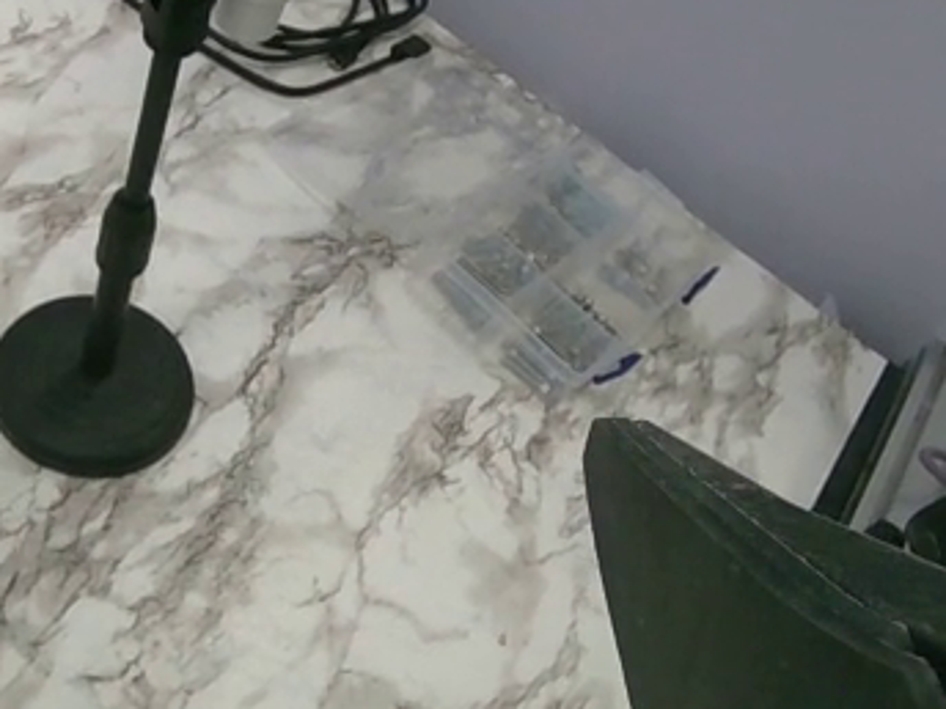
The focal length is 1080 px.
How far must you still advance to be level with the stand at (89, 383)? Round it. ~0.26 m.
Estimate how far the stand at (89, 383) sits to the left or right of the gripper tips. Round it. 0.12 m to the left.
